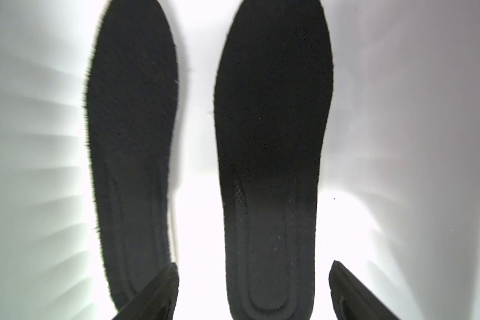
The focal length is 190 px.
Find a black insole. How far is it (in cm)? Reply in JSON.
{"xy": [132, 83], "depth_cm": 12.8}
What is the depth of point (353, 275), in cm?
8.4
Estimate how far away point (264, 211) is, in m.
0.130
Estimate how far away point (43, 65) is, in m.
0.124
